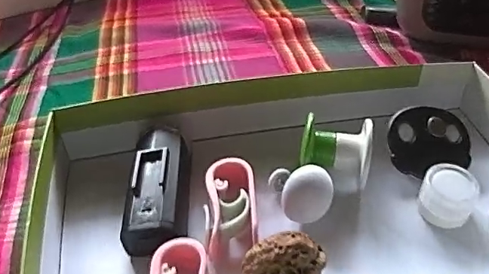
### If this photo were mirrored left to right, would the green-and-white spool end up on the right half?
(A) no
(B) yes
A

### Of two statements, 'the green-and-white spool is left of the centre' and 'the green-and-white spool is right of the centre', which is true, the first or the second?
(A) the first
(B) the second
B

